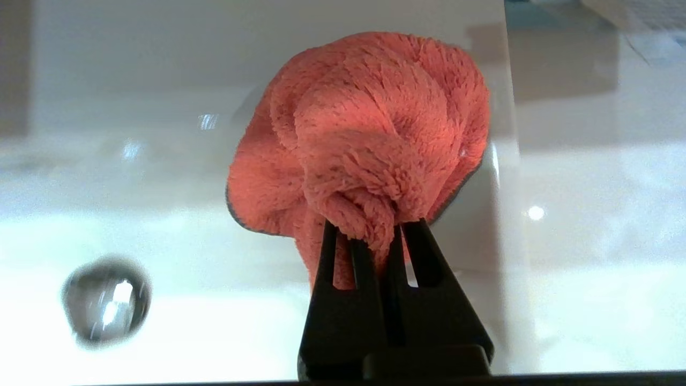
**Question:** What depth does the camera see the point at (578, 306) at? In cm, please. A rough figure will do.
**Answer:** 23 cm

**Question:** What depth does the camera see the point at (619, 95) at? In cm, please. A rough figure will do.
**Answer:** 23 cm

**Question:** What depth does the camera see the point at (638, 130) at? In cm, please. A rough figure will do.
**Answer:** 23 cm

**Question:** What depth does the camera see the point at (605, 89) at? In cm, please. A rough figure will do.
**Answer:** 23 cm

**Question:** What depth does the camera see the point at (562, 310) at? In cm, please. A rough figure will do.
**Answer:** 23 cm

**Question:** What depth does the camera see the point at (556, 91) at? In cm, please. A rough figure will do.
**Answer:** 23 cm

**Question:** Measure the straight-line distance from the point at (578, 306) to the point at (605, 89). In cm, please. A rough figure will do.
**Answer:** 15 cm

